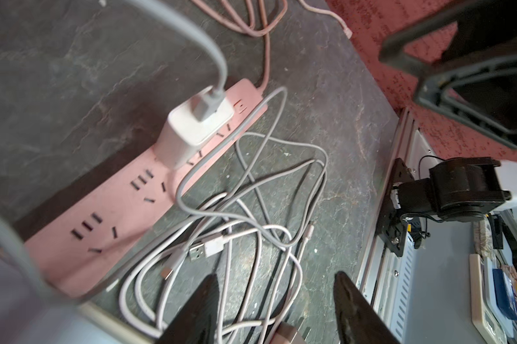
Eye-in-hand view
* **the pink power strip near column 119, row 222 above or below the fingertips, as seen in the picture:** Above
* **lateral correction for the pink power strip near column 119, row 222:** Left 11.0 cm
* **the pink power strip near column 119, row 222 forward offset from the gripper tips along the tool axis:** 5.6 cm
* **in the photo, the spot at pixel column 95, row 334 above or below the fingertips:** Below
